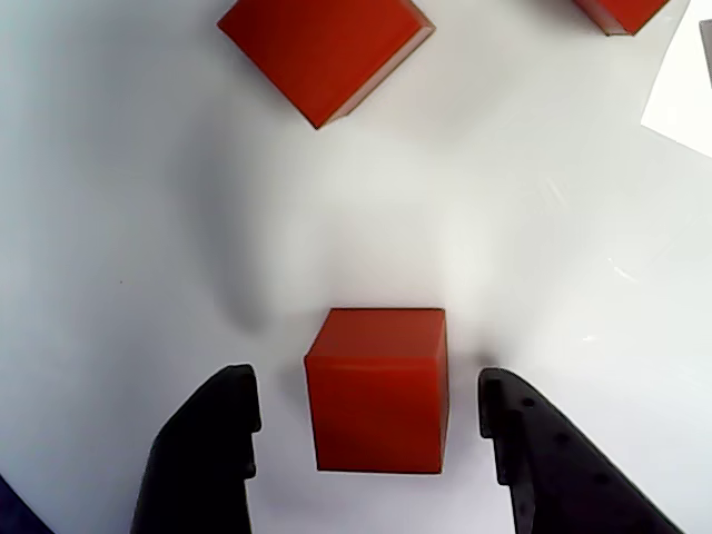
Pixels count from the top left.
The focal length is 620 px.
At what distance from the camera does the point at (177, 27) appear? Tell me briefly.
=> It's roughly 101 millimeters from the lens.
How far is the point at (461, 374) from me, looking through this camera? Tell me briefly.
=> Close to 113 millimeters.
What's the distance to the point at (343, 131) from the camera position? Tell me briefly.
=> It's roughly 104 millimeters from the lens.
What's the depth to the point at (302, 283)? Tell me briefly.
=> It's 112 millimeters away.
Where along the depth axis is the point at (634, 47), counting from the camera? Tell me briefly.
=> The camera is 92 millimeters from the point at (634, 47).
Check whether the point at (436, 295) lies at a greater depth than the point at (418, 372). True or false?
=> true
